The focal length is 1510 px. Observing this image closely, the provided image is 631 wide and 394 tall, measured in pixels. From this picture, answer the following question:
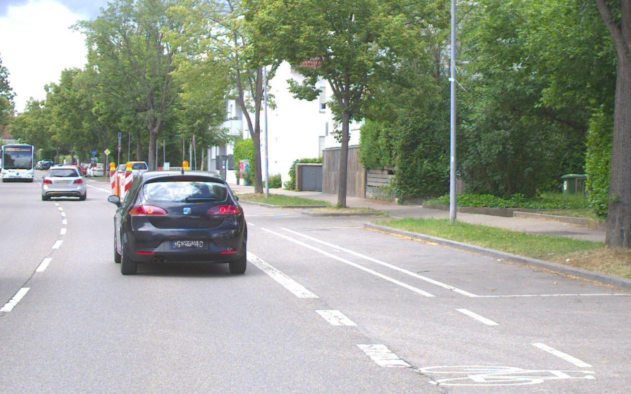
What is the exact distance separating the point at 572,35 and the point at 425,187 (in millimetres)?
23560

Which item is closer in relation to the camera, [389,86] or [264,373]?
[264,373]

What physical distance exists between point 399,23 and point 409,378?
32.9 meters

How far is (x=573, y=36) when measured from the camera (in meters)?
29.1

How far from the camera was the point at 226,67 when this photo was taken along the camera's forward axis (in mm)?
64567

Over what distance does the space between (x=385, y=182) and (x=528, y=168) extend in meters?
12.8

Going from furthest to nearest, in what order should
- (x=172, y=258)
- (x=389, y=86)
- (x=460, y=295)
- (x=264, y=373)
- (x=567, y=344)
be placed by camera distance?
(x=389, y=86), (x=172, y=258), (x=460, y=295), (x=567, y=344), (x=264, y=373)

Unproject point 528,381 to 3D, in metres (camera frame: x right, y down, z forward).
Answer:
(1.53, 1.32, 10.90)

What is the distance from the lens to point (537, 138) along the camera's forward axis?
45.1m

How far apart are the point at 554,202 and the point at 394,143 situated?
10320 millimetres

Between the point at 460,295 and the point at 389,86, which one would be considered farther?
the point at 389,86

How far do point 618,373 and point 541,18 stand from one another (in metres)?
20.9

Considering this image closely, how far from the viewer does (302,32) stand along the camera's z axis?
42458mm

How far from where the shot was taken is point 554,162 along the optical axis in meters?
44.7

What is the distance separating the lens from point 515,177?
4416 centimetres

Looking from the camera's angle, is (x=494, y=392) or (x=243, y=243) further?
(x=243, y=243)

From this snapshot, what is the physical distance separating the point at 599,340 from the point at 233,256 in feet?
23.9

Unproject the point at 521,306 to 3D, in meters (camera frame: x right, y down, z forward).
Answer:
(2.25, 1.19, 16.51)

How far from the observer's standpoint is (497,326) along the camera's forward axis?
14.6 meters

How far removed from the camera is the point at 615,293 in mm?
18288

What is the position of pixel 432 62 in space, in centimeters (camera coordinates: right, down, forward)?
(407, -465, 5257)

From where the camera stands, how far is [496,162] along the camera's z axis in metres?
44.5

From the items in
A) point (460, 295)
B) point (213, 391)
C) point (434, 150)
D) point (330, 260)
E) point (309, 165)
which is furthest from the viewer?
point (309, 165)
